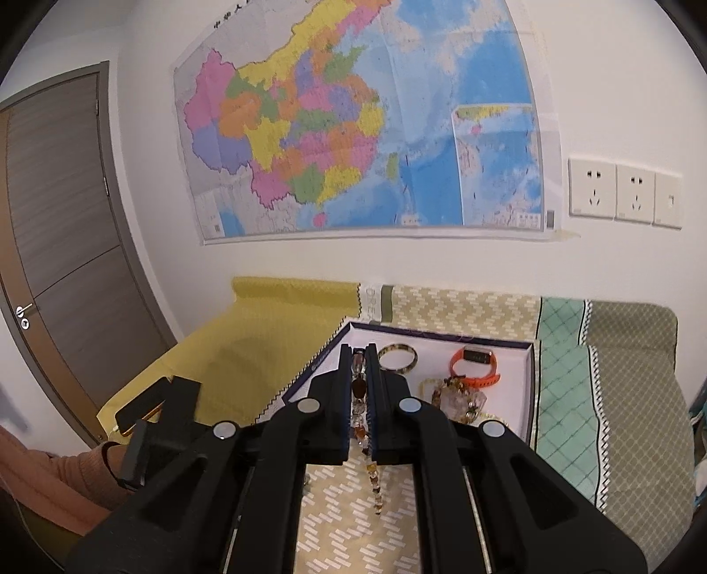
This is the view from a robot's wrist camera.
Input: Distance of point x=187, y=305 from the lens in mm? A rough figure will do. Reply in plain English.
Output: Roughly 1136 mm.
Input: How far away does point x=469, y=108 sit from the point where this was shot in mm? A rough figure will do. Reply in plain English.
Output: 314 mm or so.
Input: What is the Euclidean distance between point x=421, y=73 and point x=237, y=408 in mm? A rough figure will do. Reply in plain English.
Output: Around 580 mm, point to point.
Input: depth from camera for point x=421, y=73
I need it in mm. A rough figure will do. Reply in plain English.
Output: It's roughly 315 mm from the lens.
